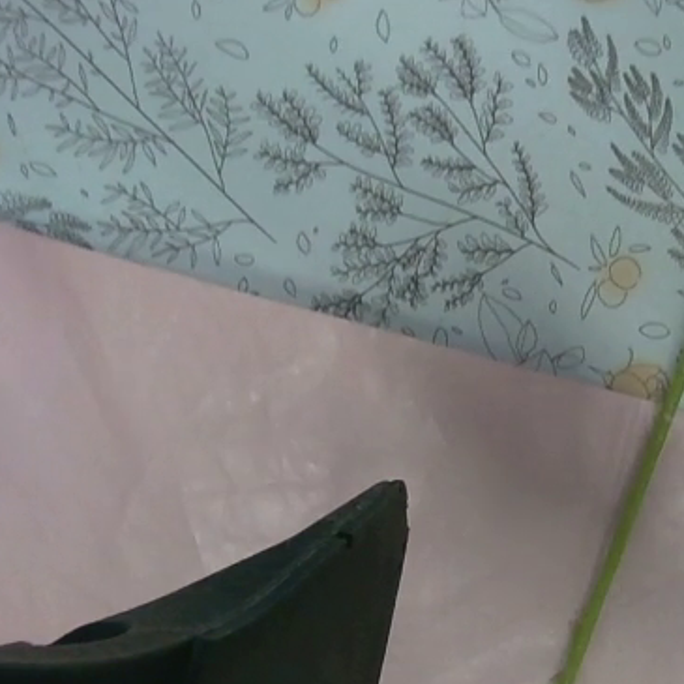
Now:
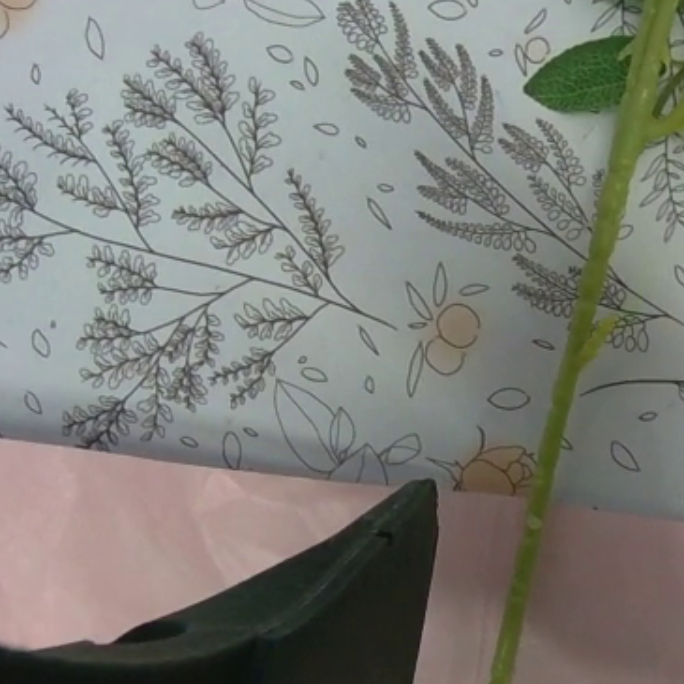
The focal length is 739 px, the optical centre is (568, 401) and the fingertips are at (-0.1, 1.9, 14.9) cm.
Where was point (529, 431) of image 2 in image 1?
[666, 356]
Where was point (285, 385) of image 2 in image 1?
[489, 298]
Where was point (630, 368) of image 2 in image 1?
out of view
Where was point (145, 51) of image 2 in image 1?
[420, 41]
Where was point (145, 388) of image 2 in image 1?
[380, 287]
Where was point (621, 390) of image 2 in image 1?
out of view
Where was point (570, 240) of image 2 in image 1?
out of view
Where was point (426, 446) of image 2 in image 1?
[588, 357]
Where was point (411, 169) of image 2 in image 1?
[606, 156]
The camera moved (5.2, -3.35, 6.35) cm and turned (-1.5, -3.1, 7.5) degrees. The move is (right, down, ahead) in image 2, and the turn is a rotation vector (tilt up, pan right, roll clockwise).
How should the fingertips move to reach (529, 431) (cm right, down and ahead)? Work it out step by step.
Match in image 1: (666, 356)
Lens distortion: small
Without the rotation = (666, 356) rotated by (1.5, 3.1, -7.5) degrees = (699, 321)
Shift in x = 699 - 529 = 170 px
Pixels from centre = 699 - 568 = 131 px
Depth = (focal length · move right - pixels from centre · move ahead) / shift = (739 · 5.2 - 131 · 6.35) / 170 = (3842.8 - 831.85) / 170 = 3010.95 / 170 = 17.7 cm
Right of the camera = (x - centre x) · depth / focal length = (529 - 568) · 17.7 / 739 = -0.9 cm
Down from the camera = (y - centre y) · depth / focal length = (431 - 401) · 17.7 / 739 = 0.7 cm
From the fingertips = (right, down, depth) - fingertips = (-0.9, 0.7, 17.7) - (-0.1, 1.9, 14.9) = (-0.8, -1.2, 2.8) cm
Between the fingers? no
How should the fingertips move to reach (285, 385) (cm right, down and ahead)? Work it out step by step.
Match in image 1: (489, 298)
Lens distortion: small
Without the rotation = (489, 298) rotated by (1.5, 3.1, -7.5) degrees = (515, 287)
Shift in x = 515 - 285 = 230 px
Pixels from centre = 515 - 568 = -53 px
Depth = (focal length · move right - pixels from centre · move ahead) / shift = (739 · 5.2 - (-53) · 6.35) / 230 = (3842.8 - (-336.55)) / 230 = 4179.35 / 230 = 18.2 cm
Right of the camera = (x - centre x) · depth / focal length = (285 - 568) · 18.2 / 739 = -7.0 cm
Down from the camera = (y - centre y) · depth / focal length = (385 - 401) · 18.2 / 739 = -0.4 cm
From the fingertips = (right, down, depth) - fingertips = (-7.0, -0.4, 18.2) - (-0.1, 1.9, 14.9) = (-6.9, -2.3, 3.3) cm
Between the fingers? no
